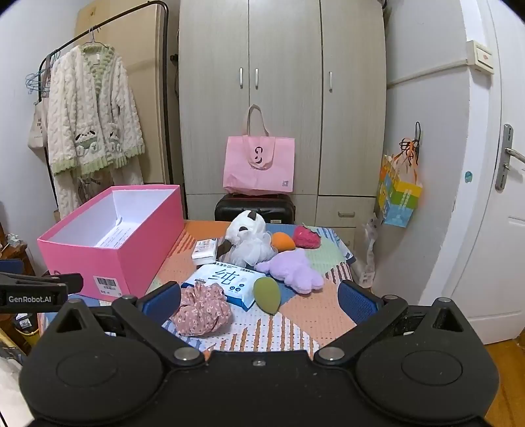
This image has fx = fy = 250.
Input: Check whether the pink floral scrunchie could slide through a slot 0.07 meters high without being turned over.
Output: Yes.
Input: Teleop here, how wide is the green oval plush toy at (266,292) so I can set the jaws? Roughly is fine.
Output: Approximately 0.04 meters.
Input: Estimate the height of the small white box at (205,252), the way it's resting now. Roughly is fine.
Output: Approximately 0.04 meters.
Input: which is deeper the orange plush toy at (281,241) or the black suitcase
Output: The black suitcase.
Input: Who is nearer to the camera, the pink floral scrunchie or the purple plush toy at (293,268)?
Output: The pink floral scrunchie.
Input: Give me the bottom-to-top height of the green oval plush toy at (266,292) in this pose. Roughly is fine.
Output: Approximately 0.04 meters.
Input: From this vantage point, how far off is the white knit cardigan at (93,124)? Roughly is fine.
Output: Approximately 0.85 meters.
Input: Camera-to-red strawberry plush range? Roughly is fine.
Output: Approximately 0.49 meters.
